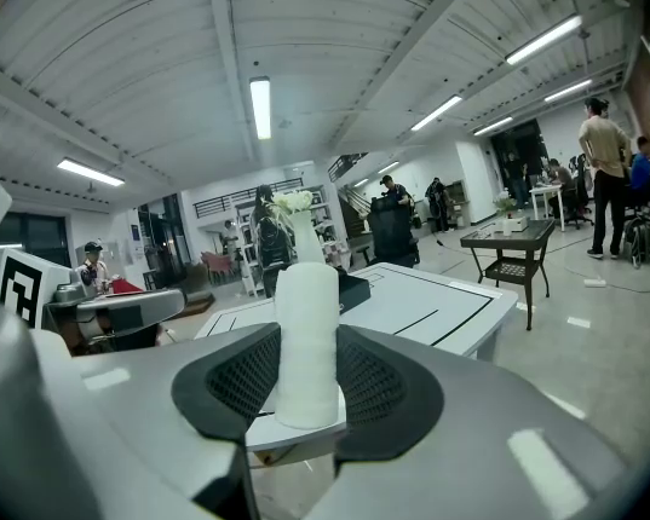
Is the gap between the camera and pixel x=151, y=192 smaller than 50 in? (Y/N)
N.
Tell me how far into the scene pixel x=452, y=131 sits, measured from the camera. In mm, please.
3626 mm.
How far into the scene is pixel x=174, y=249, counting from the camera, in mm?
4291 mm.
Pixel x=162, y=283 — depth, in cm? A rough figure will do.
427 cm.
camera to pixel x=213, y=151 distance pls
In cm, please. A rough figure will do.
264 cm.
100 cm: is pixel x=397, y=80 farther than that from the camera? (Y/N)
Y.
